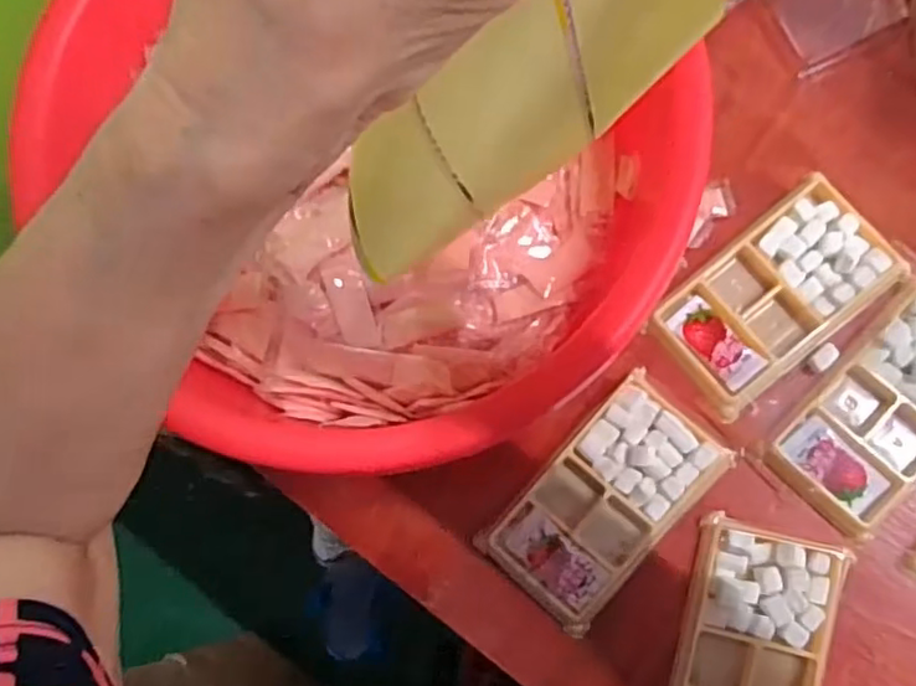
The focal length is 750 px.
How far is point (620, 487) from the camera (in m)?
0.414
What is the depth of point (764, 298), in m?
0.422
